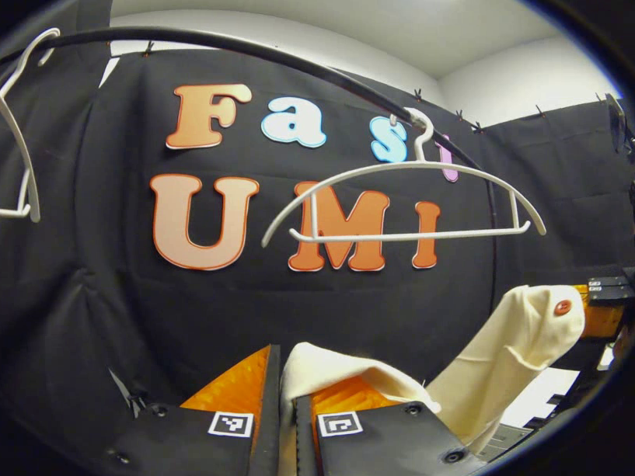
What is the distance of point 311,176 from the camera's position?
750 mm

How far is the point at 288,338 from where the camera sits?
0.705 meters

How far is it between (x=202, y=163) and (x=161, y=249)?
0.314 meters

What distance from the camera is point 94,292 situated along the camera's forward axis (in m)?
0.509

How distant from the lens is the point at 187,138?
63.7cm

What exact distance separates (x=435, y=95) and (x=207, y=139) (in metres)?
2.421

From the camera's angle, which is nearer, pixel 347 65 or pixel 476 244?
pixel 476 244

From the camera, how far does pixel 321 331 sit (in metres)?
0.734

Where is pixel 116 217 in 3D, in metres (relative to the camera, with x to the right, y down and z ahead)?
(-0.611, -0.070, 0.576)

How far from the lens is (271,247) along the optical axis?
2.281 ft

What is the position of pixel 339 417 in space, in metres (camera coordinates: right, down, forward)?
(0.010, 0.071, 0.066)

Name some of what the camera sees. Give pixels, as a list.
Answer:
- red button (563, 307)
- cream garment (513, 352)

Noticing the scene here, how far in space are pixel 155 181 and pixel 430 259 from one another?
951 mm

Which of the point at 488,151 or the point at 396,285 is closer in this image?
the point at 396,285

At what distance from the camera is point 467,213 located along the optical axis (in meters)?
0.936

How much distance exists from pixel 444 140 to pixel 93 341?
1026 millimetres

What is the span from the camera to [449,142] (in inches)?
13.06

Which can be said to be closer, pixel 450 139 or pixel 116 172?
pixel 116 172
